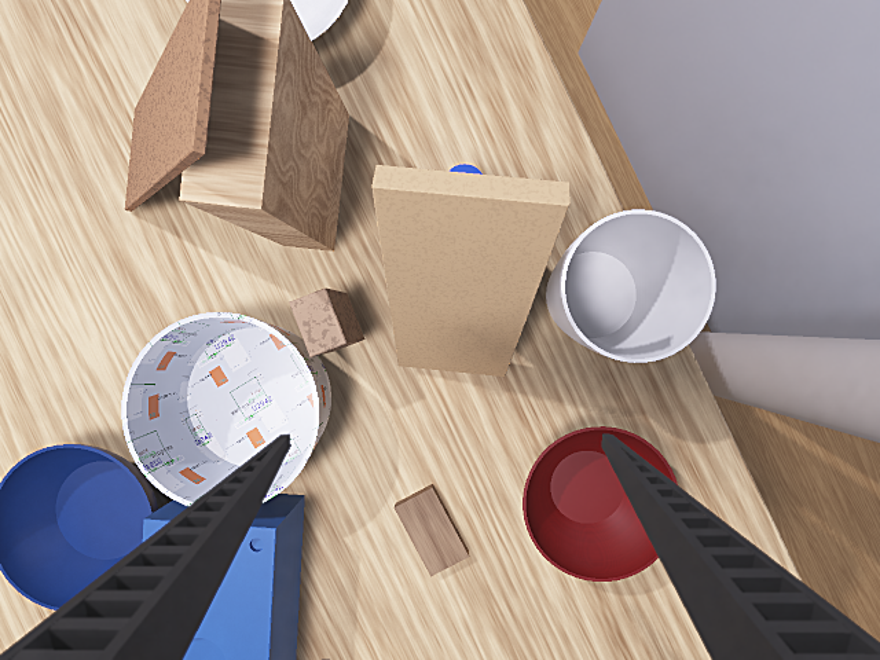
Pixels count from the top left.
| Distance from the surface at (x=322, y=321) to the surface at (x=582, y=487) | 24.2 cm |
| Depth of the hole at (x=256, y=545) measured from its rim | 0.3 cm |
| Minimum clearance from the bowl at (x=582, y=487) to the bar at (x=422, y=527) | 5.9 cm |
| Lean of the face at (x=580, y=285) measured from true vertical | 90 degrees |
